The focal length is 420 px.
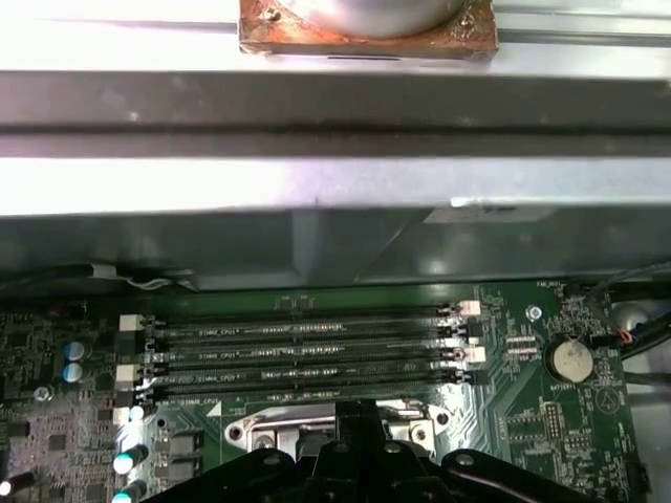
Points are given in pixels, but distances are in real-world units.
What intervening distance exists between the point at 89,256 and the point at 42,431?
99 mm

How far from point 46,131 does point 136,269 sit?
11.3 centimetres

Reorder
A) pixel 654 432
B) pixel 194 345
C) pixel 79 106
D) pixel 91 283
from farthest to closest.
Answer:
pixel 654 432
pixel 194 345
pixel 91 283
pixel 79 106

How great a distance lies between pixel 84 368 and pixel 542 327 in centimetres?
21.6

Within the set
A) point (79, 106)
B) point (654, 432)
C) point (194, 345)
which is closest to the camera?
point (79, 106)

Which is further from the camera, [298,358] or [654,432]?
[654,432]

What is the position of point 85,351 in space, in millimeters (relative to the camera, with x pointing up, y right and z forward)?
(-41, -107, 178)

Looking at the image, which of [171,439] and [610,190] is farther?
[171,439]

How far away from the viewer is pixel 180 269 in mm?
155

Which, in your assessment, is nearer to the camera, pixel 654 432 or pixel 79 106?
pixel 79 106

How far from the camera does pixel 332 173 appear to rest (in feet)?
0.173

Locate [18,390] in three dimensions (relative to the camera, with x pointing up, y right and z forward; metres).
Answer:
(-0.058, -0.136, 0.178)

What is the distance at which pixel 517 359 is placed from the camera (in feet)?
0.662

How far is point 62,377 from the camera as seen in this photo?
181mm

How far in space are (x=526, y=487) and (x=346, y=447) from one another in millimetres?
44

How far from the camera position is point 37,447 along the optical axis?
6.86 inches

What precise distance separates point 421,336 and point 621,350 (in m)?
0.114

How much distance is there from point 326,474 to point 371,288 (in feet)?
0.353

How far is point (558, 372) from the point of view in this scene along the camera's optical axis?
197mm

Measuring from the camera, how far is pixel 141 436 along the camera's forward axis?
179mm

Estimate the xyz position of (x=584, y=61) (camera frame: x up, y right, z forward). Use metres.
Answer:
(0.051, 0.066, 0.108)

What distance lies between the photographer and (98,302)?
0.618ft

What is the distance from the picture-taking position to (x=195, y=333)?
18.8 cm
